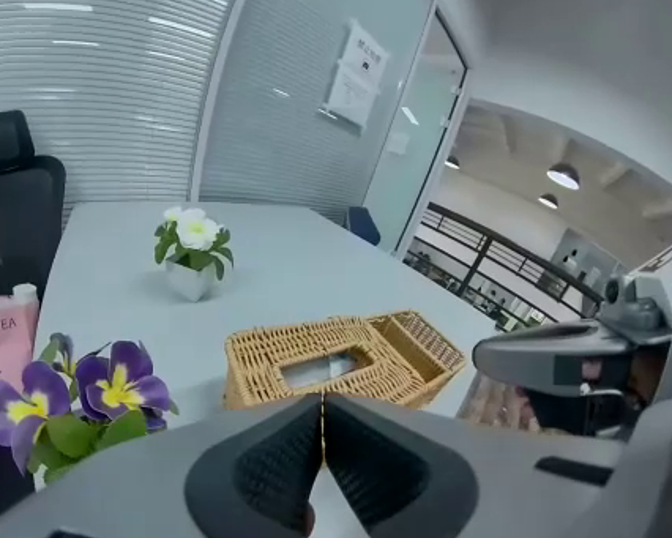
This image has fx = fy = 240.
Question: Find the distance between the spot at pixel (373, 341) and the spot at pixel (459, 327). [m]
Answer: About 0.433 meters

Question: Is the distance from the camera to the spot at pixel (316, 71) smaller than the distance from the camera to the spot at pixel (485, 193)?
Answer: Yes

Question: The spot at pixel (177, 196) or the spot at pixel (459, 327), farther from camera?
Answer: The spot at pixel (177, 196)

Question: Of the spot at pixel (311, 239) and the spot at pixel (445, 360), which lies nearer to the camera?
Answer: The spot at pixel (445, 360)

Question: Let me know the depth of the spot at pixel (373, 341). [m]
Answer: About 0.274 meters

